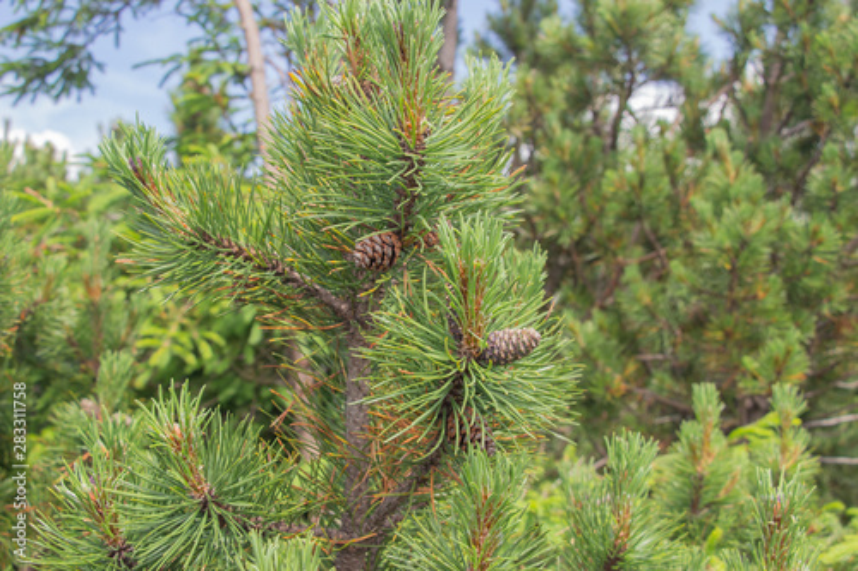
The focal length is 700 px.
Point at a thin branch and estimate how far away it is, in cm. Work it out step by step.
Position in the image: (278, 271)
Opposite edges: (199, 234), (354, 316)
Size in the image = √((354 − 199)² + (316 − 234)²) = 175 px
Physical size ≈ 12.7 cm
Distance = focal length × physical size / size in the image = 700 × 12.7 / 175 = 50.8 cm
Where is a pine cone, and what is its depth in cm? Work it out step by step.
Position in the image: (508, 345)
Opposite edges: (477, 359), (539, 335)
Size in the image = √((539 − 477)² + (359 − 335)²) = 66 px
Physical size ≈ 4.0 cm
Distance = focal length × physical size / size in the image = 700 × 4.0 / 66 = 42.4 cm
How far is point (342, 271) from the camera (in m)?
0.52
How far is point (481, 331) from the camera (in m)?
0.43
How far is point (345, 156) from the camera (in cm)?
48.9
